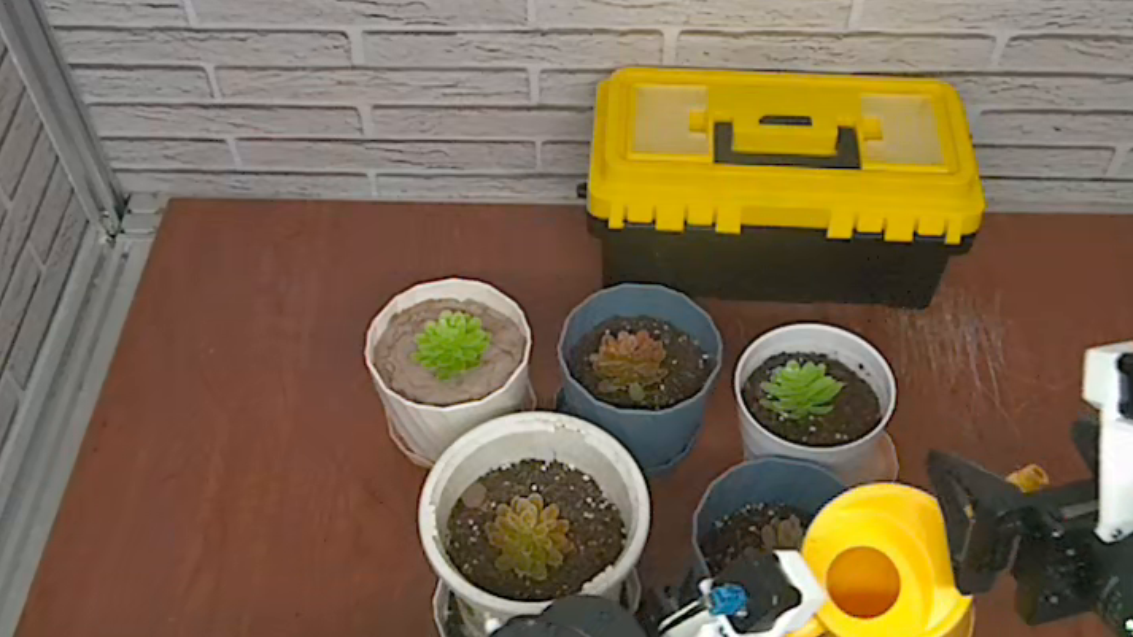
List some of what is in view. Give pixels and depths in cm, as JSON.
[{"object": "cream faceted pot clay soil", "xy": [445, 355], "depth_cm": 95.2}, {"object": "reddish succulent back blue pot", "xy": [628, 361], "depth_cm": 96.6}, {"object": "green succulent small white pot", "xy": [798, 389], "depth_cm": 95.1}, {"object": "bright green succulent cream pot", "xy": [453, 343], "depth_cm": 95.3}, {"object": "yellow black toolbox", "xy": [768, 186], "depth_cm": 101.9}]
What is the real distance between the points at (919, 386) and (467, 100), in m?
0.526
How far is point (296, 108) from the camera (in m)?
1.174
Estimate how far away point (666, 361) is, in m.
0.979
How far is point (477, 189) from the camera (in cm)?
125.6
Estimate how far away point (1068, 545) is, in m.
0.546
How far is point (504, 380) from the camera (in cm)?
94.0
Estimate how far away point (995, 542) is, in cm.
57.1
